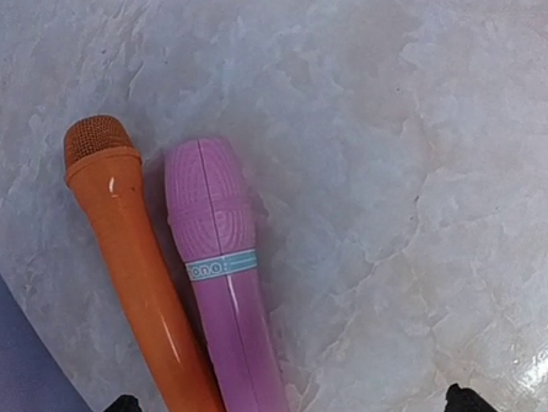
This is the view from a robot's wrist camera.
Q: What's the range from the camera to the spot at pixel (22,101)? (in cm) Round it. Number only.
A: 32
Q: Estimate how far from the lens the spot at pixel (100,279) is. (in cm) Round it. Number only.
A: 28
Q: checking depth order, the spot at pixel (390,390) or the spot at pixel (59,396) nearer the camera?
A: spot at pixel (390,390)
